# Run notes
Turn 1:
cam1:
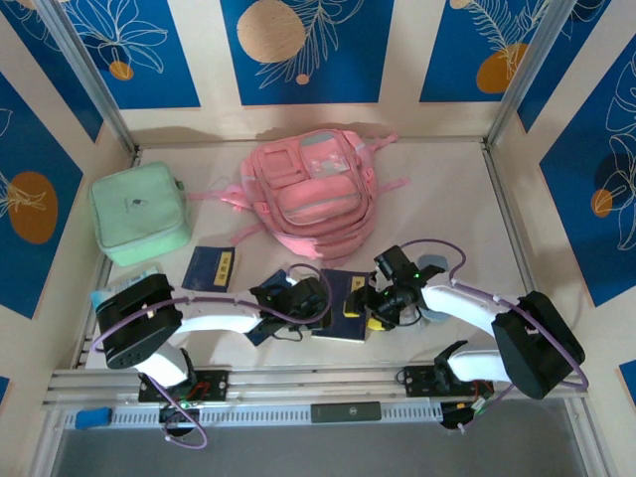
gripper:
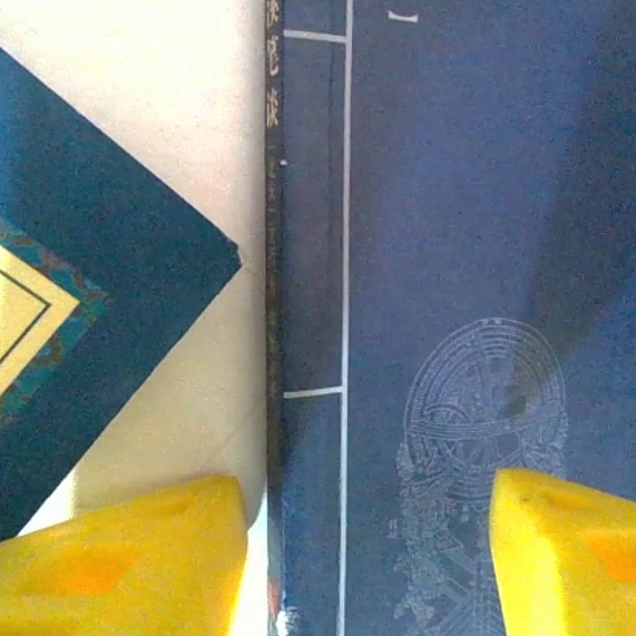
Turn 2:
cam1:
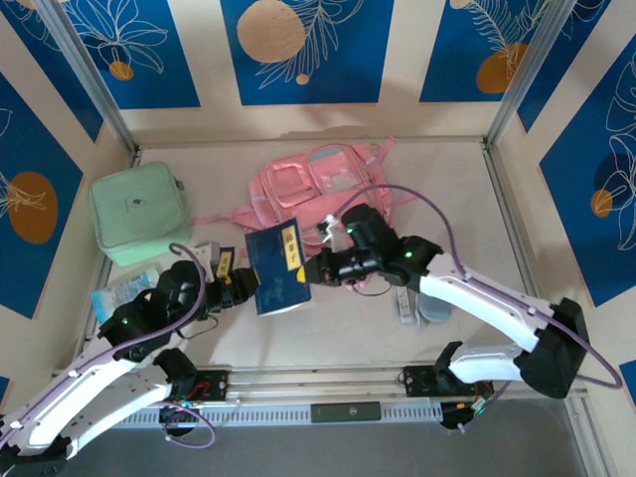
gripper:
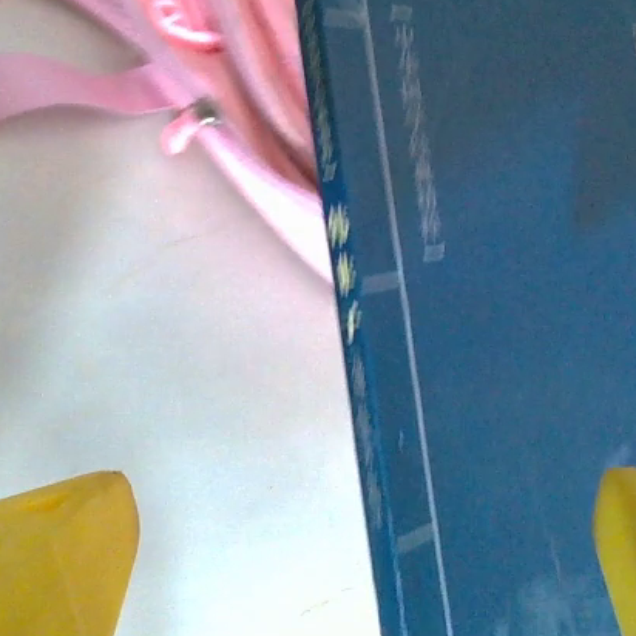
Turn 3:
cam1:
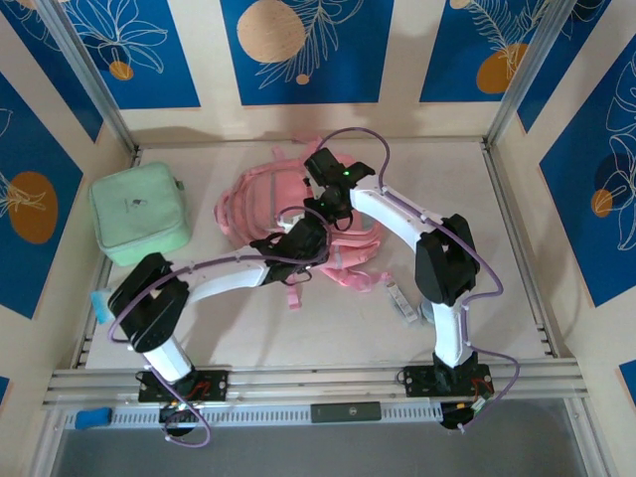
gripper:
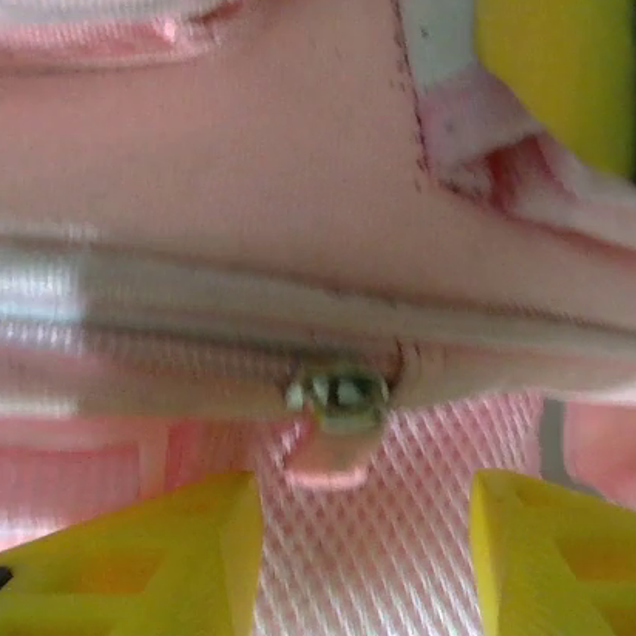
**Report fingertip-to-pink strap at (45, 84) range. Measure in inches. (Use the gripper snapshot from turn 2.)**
10.1

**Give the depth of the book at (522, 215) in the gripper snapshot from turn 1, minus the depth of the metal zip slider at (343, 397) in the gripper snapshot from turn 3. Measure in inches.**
1.1

